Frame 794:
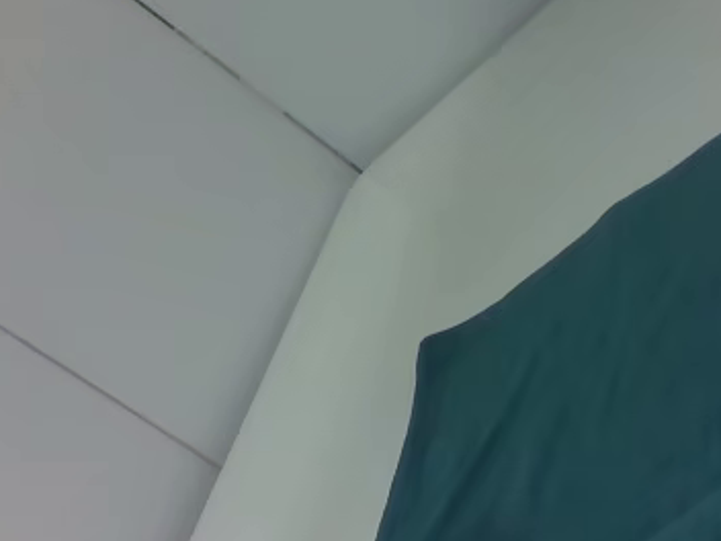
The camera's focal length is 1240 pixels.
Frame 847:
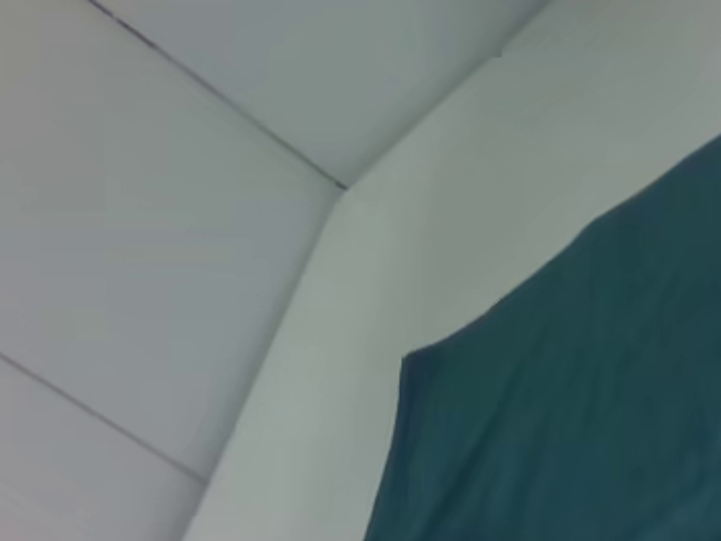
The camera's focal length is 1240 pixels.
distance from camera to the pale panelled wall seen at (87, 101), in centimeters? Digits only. 118.6
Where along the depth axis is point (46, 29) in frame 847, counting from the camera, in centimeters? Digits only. 118.8
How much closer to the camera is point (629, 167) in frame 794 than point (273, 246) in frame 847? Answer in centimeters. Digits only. 52.3
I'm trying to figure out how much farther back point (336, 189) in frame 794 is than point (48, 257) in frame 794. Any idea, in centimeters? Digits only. 21.9
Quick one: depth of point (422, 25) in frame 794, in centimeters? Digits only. 115.5
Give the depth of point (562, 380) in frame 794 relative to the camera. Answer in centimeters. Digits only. 63.5
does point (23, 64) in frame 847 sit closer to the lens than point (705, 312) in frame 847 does no
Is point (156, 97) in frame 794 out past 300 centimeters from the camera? no
